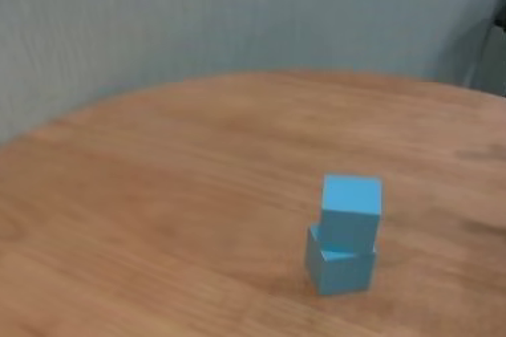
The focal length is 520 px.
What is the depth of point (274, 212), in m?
0.36
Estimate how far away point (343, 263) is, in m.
0.29
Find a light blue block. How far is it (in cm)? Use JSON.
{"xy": [349, 216], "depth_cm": 26.9}
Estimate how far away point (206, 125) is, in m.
0.46
